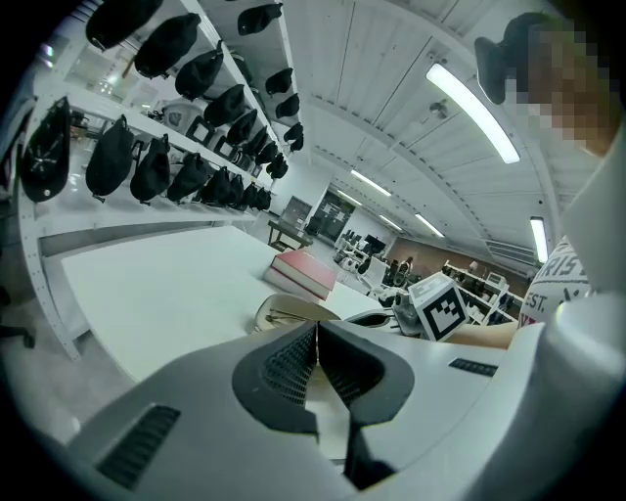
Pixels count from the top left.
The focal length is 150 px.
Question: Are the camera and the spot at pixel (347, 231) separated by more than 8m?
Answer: no

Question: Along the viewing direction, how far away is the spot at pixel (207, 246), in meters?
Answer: 0.35

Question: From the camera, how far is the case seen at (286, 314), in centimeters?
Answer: 25

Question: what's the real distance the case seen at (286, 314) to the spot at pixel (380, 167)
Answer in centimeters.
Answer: 385

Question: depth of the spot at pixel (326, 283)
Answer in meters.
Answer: 0.38

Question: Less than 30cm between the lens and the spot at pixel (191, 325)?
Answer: yes

